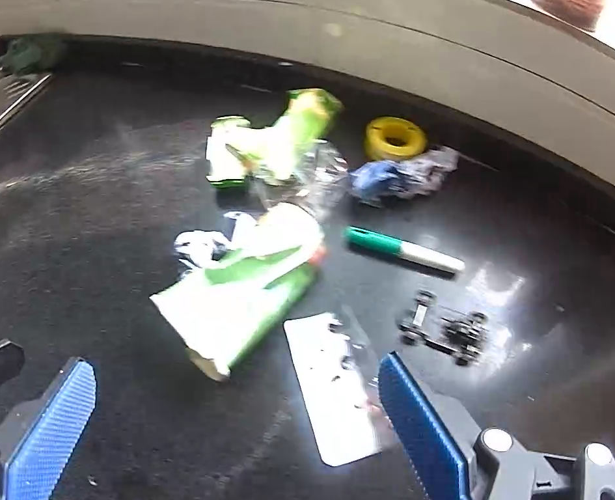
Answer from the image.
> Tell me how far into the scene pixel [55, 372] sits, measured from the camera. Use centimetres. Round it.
approx. 27 cm
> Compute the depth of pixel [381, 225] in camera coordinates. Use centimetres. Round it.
approx. 34 cm
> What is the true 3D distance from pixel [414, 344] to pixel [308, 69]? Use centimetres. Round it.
approx. 30 cm
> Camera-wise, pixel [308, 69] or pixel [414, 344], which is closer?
pixel [414, 344]
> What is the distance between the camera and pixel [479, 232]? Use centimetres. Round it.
approx. 34 cm
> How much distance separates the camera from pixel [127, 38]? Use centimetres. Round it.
approx. 48 cm
